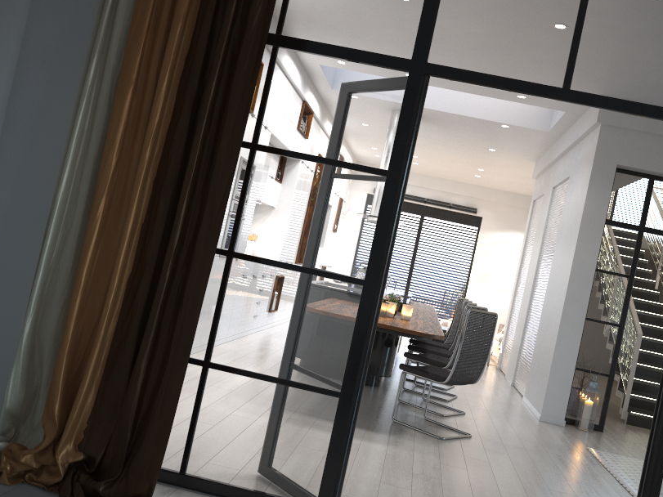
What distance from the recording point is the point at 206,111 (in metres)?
3.06

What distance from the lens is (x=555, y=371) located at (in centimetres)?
722

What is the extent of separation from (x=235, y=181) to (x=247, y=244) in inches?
11.7

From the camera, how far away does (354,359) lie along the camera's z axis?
10.8ft

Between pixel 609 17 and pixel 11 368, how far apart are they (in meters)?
3.03

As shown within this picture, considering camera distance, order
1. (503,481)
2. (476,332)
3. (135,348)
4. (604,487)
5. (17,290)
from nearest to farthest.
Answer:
(135,348) → (17,290) → (503,481) → (604,487) → (476,332)

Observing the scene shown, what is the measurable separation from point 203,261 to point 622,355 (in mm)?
7202

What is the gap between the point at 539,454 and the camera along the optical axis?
566cm

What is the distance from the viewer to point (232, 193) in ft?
11.2

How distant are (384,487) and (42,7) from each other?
2963 millimetres

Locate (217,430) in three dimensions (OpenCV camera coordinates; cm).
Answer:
(-53, 84, 338)

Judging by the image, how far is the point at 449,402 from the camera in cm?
720

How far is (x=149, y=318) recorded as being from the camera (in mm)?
3041

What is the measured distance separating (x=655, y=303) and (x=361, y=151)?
8574mm

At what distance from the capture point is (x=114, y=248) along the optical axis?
3.15m

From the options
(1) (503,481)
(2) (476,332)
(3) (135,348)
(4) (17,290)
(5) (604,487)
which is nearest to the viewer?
(3) (135,348)

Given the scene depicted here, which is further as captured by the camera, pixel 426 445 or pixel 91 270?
pixel 426 445

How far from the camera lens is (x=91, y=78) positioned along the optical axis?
3183 mm

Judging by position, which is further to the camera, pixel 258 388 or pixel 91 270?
pixel 258 388

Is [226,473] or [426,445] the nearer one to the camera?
[226,473]

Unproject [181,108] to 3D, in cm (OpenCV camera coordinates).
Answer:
(-64, -60, 313)

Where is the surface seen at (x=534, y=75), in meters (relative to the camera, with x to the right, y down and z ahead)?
(0.92, -0.79, 3.26)

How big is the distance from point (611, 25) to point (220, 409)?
250cm
